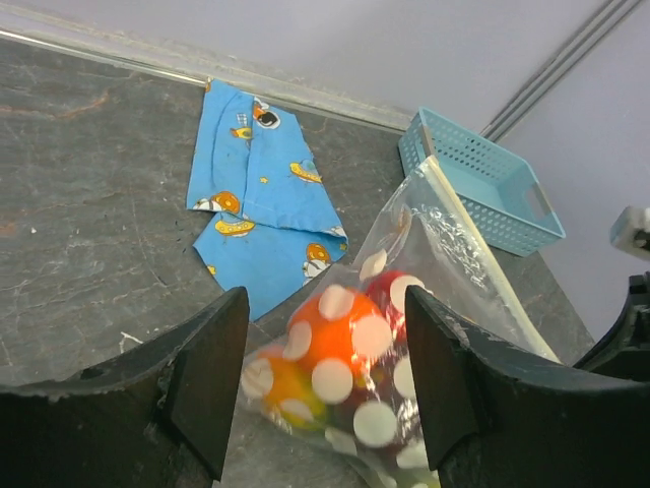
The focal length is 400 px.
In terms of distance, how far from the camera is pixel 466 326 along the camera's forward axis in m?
0.103

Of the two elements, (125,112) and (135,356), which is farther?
(125,112)

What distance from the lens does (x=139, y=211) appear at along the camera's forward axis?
1.335 ft

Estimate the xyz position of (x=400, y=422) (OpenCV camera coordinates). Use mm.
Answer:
(42, 109, 239)

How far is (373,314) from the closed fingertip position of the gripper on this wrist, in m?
0.109

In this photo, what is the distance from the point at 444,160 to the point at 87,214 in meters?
0.638

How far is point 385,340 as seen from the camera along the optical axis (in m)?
0.246

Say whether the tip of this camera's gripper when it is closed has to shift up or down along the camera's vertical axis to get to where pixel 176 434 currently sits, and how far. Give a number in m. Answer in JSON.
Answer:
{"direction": "down", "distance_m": 0.019}

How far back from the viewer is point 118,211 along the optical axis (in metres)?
0.395

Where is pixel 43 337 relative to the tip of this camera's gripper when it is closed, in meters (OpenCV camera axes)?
(-0.221, 0.054, 0.155)

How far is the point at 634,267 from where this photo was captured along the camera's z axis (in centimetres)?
69.2

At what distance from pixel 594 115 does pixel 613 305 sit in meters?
0.364

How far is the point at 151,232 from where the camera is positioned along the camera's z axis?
1.316 ft

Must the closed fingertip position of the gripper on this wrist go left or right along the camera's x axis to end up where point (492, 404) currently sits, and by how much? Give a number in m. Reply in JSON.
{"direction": "right", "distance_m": 0.031}

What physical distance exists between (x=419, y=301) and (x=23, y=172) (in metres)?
0.410

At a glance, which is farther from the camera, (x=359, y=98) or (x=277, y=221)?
(x=359, y=98)

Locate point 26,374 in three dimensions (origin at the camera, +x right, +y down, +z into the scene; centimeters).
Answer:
(-22.2, 9.6, 28.6)

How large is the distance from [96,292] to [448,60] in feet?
2.276

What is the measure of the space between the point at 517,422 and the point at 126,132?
503 millimetres

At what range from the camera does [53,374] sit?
0.294 m

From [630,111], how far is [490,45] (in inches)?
11.01

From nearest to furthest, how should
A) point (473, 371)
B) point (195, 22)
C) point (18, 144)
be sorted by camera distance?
1. point (473, 371)
2. point (18, 144)
3. point (195, 22)

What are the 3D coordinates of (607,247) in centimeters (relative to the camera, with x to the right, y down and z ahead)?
(51.4, 0.8, 72.9)

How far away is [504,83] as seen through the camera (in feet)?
2.729

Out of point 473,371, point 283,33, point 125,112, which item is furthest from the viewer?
point 283,33

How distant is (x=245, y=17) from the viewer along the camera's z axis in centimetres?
56.1

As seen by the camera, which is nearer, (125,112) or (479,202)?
(125,112)
